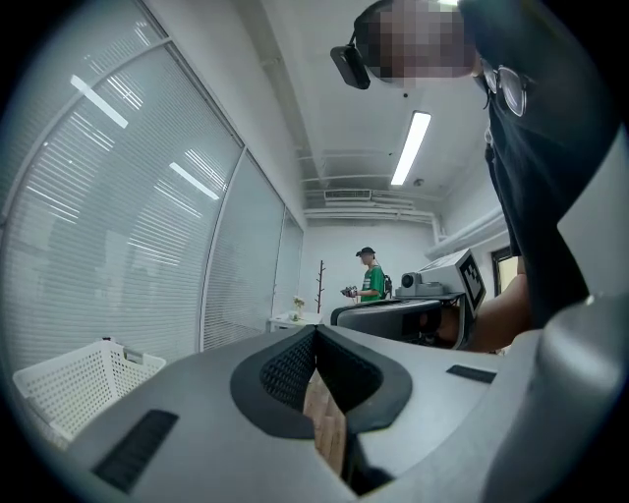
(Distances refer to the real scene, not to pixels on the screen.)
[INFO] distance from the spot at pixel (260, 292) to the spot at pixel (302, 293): 4.3 ft
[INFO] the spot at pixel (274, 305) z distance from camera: 6.0 ft
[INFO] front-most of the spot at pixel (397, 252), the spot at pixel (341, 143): the spot at pixel (341, 143)
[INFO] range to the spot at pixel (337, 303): 8.8 ft
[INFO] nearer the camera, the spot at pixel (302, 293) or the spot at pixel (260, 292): the spot at pixel (260, 292)
